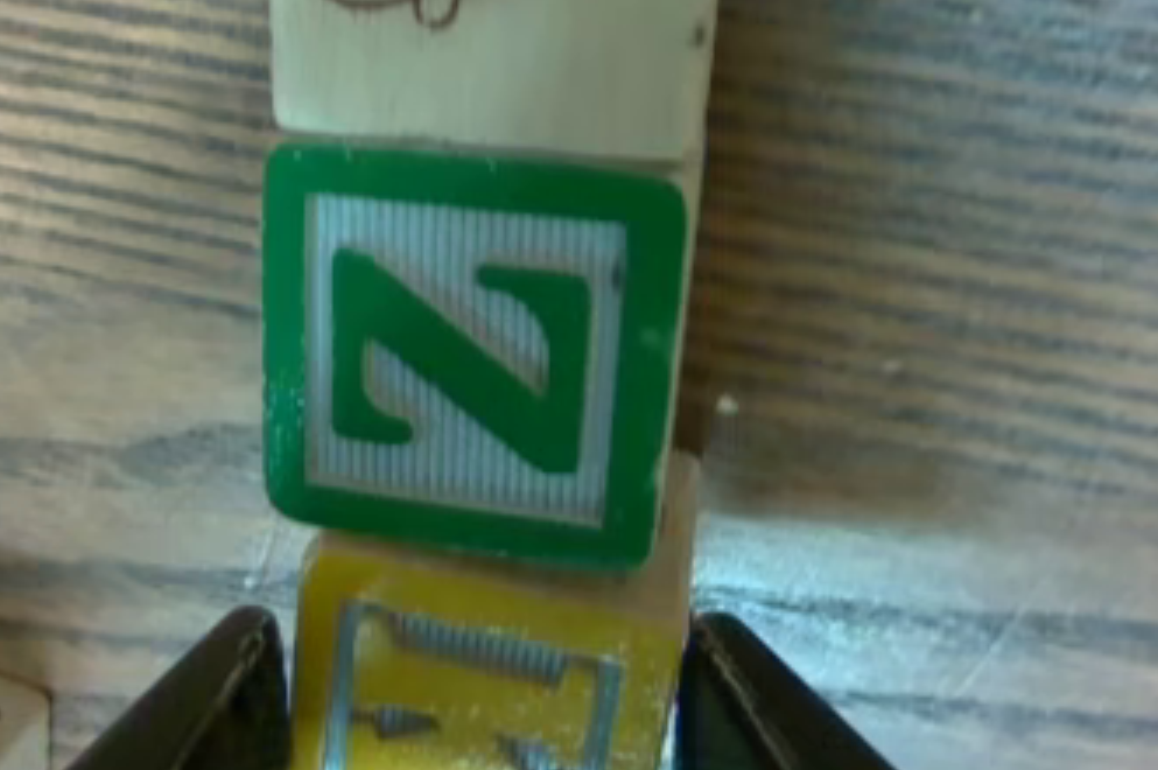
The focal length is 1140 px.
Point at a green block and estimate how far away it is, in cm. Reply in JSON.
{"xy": [474, 278], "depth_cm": 7.9}
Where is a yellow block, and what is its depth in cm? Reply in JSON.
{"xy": [481, 687], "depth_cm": 8.8}
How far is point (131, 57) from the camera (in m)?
0.113
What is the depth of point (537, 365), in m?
0.079
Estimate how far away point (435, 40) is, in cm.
7.5
